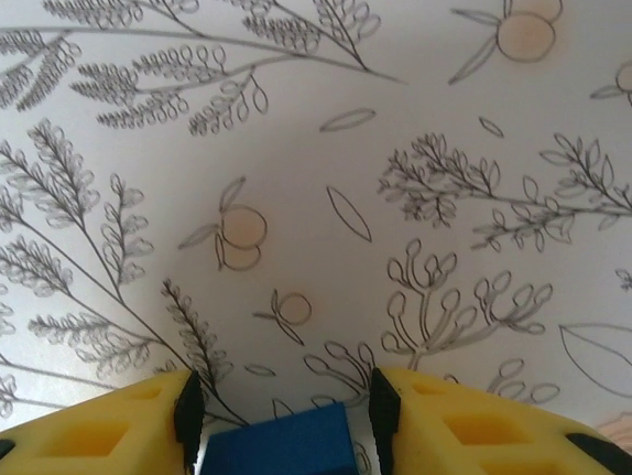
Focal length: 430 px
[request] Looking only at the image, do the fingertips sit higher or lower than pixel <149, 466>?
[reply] higher
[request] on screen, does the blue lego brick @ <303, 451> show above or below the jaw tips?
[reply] below
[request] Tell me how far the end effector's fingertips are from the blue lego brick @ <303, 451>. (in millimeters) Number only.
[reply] 13
